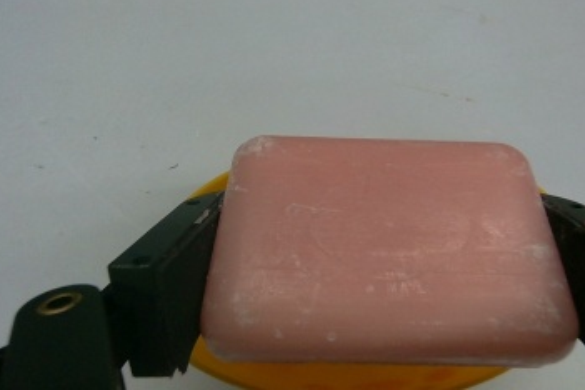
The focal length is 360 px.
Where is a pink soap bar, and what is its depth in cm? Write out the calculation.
Location: (387, 259)
Edge pixels: (215, 248), (557, 254)
Size in pixels = sqrt((557 - 215)^2 + (254 - 248)^2) = 342 px
Physical size ≈ 7.2 cm
Distance = focal length * physical size / size in pixels = 360 * 7.2 / 342 = 7.6 cm
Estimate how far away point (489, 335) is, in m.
0.067
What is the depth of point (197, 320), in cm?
7.3
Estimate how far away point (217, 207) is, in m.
0.086
